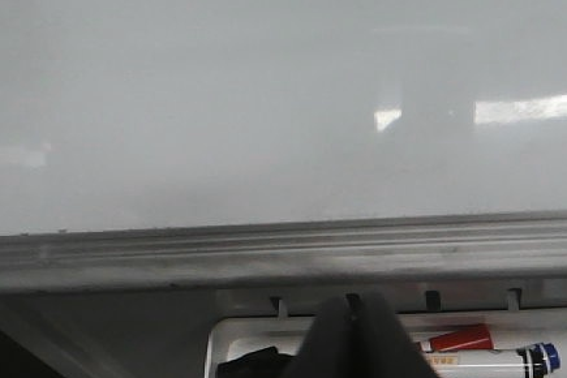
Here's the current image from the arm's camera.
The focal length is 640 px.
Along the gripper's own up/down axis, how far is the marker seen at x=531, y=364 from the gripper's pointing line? Down by 12.9 cm
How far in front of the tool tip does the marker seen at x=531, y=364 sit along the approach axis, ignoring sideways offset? Approx. 16.2 cm
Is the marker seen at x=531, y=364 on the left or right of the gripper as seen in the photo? Right
